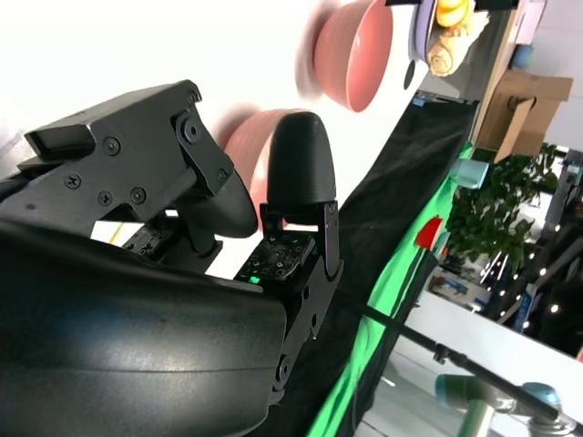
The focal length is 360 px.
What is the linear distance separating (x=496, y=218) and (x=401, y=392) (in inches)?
67.81

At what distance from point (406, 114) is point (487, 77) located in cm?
74.7

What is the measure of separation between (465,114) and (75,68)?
961 mm

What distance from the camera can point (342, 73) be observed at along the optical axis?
14.13 inches

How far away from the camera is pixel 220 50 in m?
0.283

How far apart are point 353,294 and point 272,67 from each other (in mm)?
623

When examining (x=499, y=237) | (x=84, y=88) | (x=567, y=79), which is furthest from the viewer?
(x=499, y=237)

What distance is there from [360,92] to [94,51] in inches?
11.89

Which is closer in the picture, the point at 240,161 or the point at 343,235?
the point at 240,161

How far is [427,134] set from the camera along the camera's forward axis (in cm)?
92.6

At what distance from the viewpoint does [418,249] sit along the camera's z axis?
93.7 centimetres

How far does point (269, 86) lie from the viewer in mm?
356

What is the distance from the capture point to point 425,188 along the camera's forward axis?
0.891 metres

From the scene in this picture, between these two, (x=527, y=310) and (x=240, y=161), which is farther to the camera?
(x=527, y=310)

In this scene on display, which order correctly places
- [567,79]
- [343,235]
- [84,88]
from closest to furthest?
[84,88] < [343,235] < [567,79]

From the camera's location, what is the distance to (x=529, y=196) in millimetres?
2752

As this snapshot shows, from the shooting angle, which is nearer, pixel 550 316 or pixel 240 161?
pixel 240 161

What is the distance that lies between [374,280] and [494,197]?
90.84 inches

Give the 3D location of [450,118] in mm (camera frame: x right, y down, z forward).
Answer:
(411, -269, 938)

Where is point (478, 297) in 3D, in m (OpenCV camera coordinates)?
(2.150, 0.888, 4.156)

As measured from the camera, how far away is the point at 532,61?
159.6 cm

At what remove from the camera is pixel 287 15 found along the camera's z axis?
0.340 metres

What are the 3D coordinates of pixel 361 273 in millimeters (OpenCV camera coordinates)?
(161, 126, 864)
